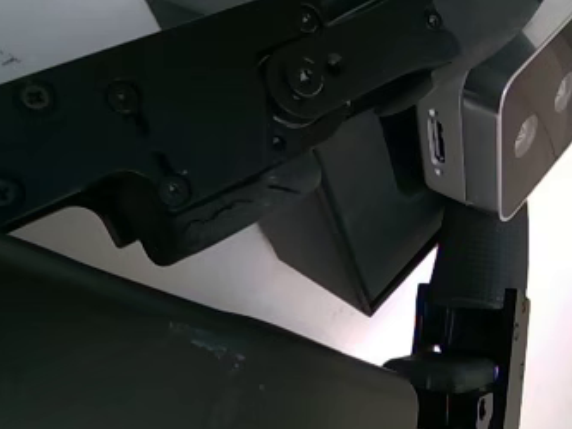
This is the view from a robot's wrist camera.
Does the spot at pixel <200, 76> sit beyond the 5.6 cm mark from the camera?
yes

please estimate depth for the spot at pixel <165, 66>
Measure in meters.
about 0.083 m

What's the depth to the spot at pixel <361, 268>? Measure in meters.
about 0.174 m

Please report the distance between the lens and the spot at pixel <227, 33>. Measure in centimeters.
about 8.7 cm

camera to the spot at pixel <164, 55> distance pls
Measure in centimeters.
about 8.3 cm

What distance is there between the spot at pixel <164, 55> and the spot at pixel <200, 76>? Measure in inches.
about 0.2 in

